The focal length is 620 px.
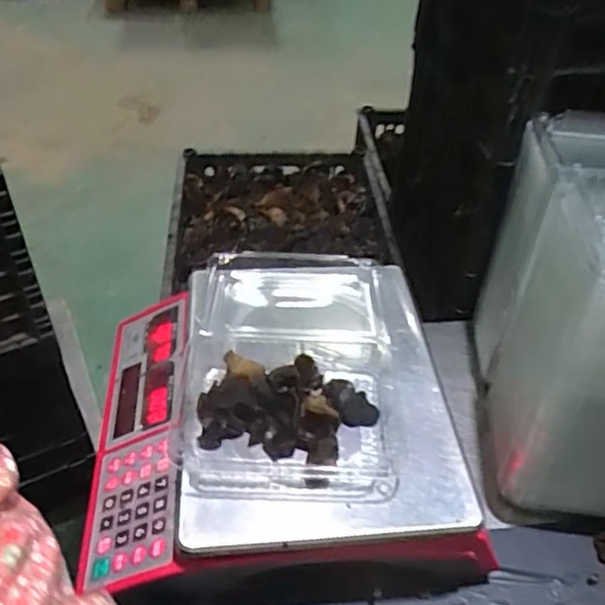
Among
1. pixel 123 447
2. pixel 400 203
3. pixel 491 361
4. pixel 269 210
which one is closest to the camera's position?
pixel 123 447

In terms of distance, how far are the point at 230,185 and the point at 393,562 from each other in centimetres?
90.2

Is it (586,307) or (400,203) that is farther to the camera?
(400,203)

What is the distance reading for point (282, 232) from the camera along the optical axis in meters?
1.095

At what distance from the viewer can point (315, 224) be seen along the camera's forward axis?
3.678 ft

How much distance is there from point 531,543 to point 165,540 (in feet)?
1.052

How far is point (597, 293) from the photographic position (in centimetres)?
40.1

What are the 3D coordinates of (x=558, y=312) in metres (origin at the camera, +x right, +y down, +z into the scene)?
(0.190, 0.007, 0.458)

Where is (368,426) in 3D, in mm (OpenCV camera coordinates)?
(54, 100, 498)

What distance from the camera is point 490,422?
611mm

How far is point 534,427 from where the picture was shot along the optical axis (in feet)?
1.674

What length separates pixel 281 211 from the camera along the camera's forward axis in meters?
1.106

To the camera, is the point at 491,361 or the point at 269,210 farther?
the point at 269,210

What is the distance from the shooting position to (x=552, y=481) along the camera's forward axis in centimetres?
51.6

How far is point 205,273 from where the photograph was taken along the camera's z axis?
0.653 metres

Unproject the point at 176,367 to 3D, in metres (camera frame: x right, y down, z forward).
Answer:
(-0.121, 0.063, 0.594)

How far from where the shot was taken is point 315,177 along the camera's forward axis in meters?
1.251

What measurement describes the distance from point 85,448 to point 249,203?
0.589 m

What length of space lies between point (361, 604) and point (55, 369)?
388mm

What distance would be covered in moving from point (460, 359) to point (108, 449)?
15.39 inches

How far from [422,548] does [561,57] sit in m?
0.415

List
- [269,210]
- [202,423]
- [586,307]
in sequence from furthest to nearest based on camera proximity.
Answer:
[269,210] → [202,423] → [586,307]

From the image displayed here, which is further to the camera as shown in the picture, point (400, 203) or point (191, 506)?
point (400, 203)
